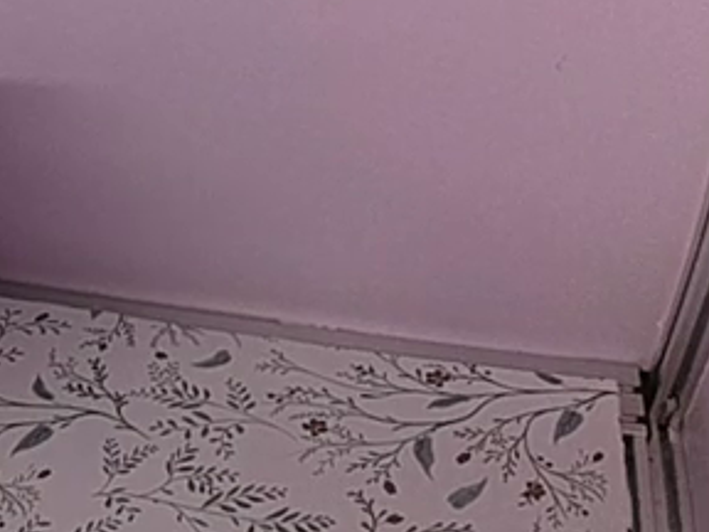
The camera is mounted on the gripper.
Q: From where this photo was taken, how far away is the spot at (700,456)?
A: About 527 millimeters
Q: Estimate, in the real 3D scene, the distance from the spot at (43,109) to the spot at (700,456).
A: About 507 millimeters
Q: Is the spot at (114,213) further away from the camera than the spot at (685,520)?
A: Yes
